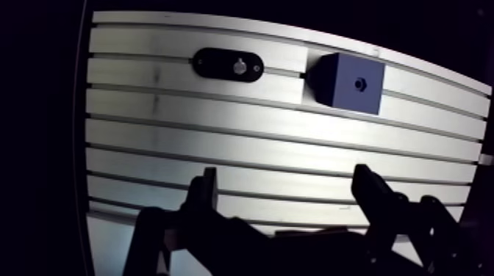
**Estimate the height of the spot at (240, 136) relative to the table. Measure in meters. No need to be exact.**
0.00 m.

